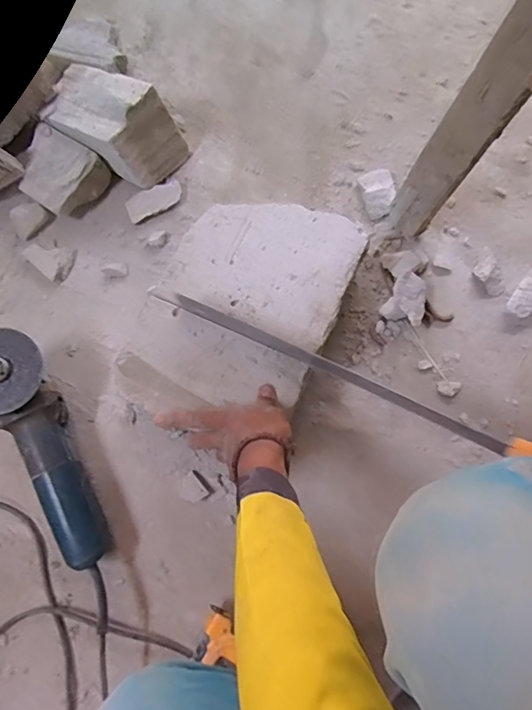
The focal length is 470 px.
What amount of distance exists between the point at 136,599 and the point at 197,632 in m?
0.082

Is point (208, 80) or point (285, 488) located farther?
point (208, 80)

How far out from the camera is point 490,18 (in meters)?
0.757

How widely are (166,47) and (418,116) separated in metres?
0.409

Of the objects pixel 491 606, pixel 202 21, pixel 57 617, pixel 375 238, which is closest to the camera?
pixel 491 606

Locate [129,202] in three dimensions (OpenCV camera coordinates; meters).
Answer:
(-0.195, -0.218, 0.676)

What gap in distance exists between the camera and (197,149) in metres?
0.707

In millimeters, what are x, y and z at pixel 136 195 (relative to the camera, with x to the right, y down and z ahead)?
(-185, -226, 675)

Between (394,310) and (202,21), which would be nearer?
(394,310)

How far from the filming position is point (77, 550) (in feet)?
1.740

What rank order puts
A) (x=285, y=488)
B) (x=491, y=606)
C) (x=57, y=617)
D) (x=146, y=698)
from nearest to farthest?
(x=491, y=606) < (x=146, y=698) < (x=285, y=488) < (x=57, y=617)

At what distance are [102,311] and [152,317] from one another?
141 mm

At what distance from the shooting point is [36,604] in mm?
561

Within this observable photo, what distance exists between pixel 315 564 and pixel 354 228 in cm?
38.9

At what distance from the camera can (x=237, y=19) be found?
0.758 meters

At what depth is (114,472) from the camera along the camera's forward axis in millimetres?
598

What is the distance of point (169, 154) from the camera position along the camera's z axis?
2.181 feet

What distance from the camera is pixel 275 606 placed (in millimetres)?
262

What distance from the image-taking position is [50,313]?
2.112ft

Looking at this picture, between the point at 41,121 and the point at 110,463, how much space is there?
0.494 metres

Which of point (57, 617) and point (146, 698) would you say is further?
point (57, 617)

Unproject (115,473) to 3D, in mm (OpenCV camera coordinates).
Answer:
(-190, 149, 598)

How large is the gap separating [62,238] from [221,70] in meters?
0.359
